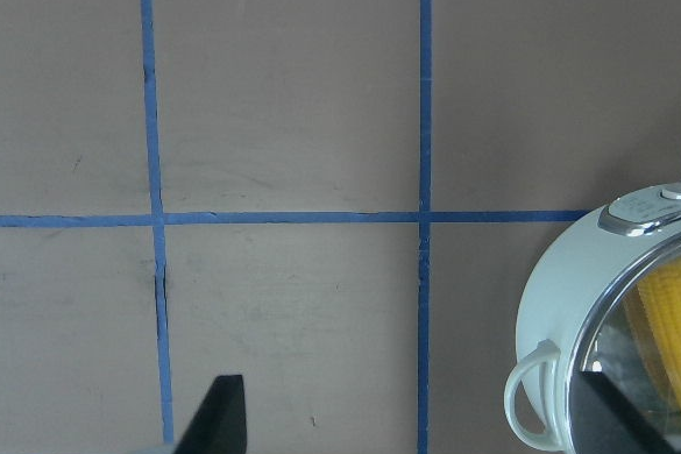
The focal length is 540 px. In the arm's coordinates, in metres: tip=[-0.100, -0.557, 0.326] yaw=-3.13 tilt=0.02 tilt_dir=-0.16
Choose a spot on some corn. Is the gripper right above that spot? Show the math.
Corn: at (679, 295)
Where the gripper would land: (384, 218)
Error right in the image ~ 0.213 m
Error up in the image ~ -0.042 m
Image right, in the arm's axes = (cos(yaw), sin(yaw)) = (cos(-3.13), sin(-3.13)) = (-1.000, -0.012)
Image up, in the arm's axes = (-sin(yaw), cos(yaw)) = (0.012, -1.000)
Move = error right * image right + error up * image up = 0.213 * (-1.000, -0.012) + (-0.042) * (0.012, -1.000) = (-0.214, 0.039) m
New position = tip + move = (-0.100, -0.557) + (-0.214, 0.039) = (-0.314, -0.518) m
Distance to move = sqrt((-0.214)**2 + 0.039**2) = 0.218 m
Lined up (within 0.02 m)? 0.218 >= 0.02, so no
